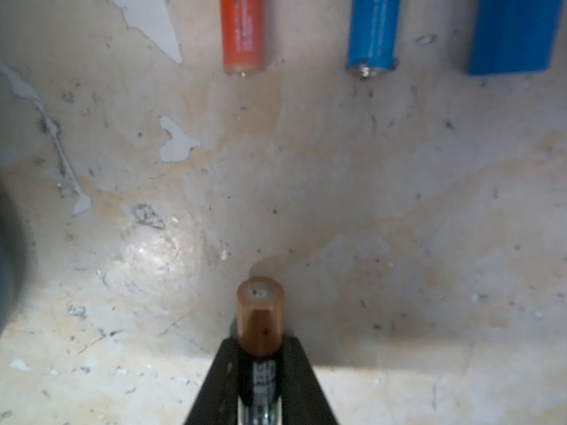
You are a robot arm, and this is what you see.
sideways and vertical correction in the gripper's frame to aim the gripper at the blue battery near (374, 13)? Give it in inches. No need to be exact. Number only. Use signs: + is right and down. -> (1, -4)
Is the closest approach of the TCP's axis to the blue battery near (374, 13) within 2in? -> No
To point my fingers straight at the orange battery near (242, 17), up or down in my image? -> up
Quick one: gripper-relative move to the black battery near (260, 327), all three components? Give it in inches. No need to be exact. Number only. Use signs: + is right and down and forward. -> (0, -1, 0)
